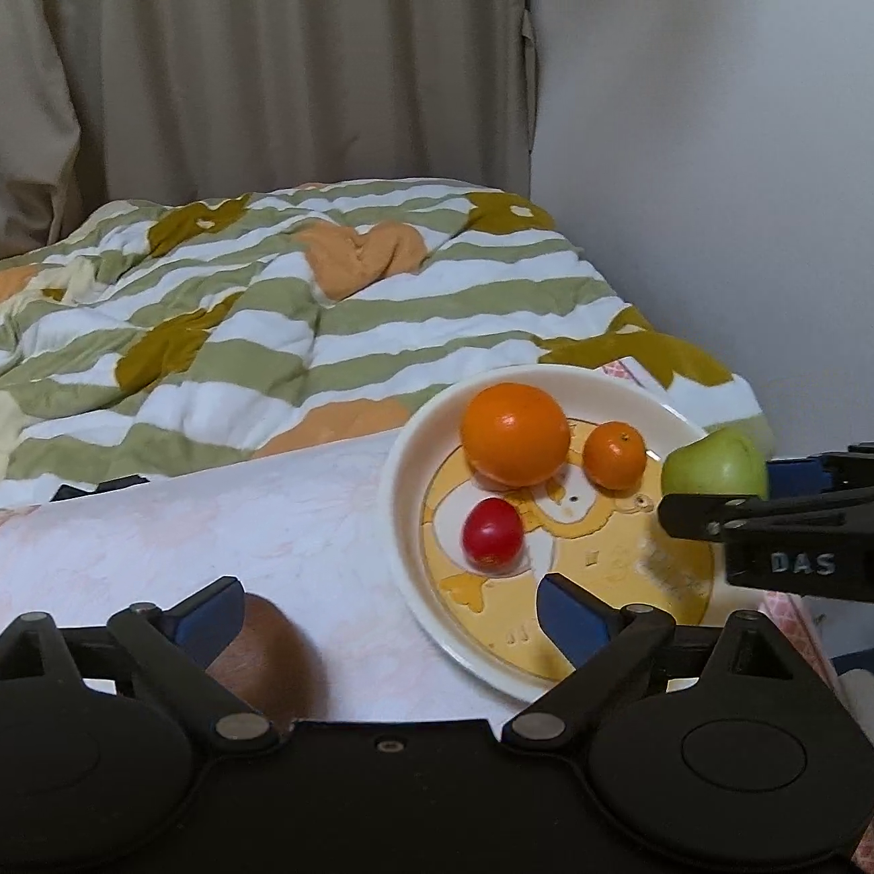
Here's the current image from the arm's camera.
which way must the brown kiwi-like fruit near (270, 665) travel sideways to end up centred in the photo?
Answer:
right
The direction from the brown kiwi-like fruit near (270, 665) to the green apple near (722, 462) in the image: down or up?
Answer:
up
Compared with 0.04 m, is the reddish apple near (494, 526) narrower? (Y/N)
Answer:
Y
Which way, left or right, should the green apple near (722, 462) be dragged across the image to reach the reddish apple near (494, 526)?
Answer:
left
